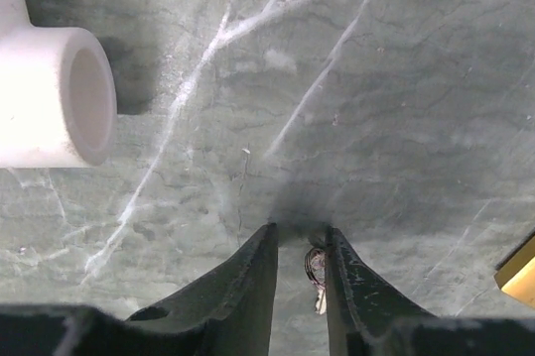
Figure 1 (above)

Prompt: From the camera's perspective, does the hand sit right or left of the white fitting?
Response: right

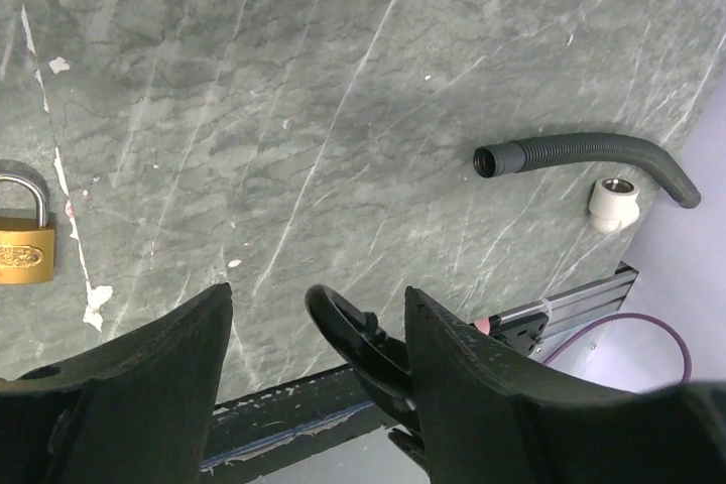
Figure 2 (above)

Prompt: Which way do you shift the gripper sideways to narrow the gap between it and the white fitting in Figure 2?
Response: right

